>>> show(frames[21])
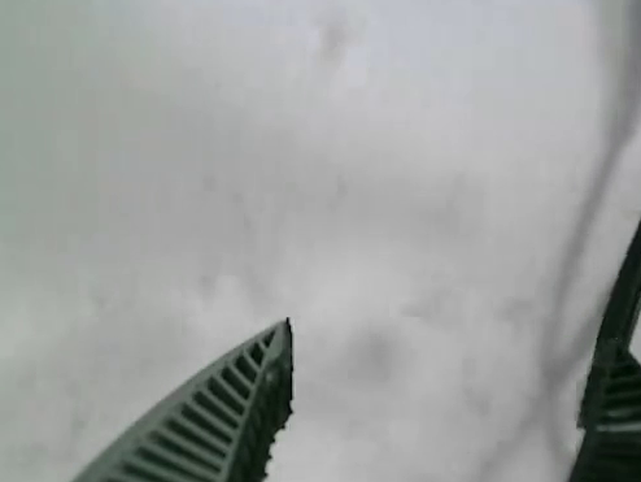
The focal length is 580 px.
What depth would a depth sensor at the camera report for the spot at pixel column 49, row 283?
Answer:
151 mm
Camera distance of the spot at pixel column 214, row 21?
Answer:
153 mm
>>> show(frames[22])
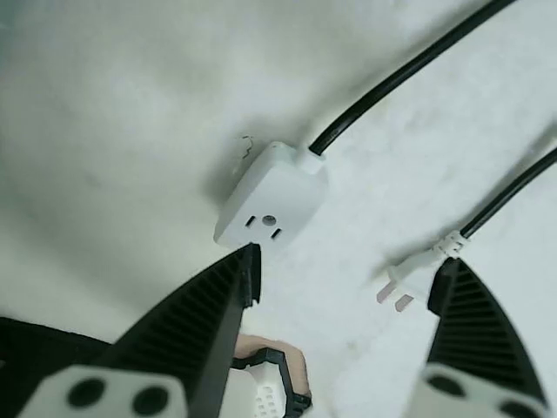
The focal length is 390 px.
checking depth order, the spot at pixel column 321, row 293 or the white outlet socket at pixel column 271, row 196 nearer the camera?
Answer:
The white outlet socket at pixel column 271, row 196
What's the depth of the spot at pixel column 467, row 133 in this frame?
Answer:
145 mm
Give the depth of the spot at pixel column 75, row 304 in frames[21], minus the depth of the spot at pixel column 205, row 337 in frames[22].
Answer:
61 mm
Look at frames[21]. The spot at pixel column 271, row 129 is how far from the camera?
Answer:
154 mm
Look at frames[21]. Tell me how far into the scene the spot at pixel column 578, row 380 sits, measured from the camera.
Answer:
160 mm
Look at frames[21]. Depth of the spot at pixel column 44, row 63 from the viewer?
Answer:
151 mm
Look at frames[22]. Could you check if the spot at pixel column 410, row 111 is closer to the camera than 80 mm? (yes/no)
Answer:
No
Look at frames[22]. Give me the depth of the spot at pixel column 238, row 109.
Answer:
146 mm
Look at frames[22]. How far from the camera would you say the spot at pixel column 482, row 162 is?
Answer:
153 mm
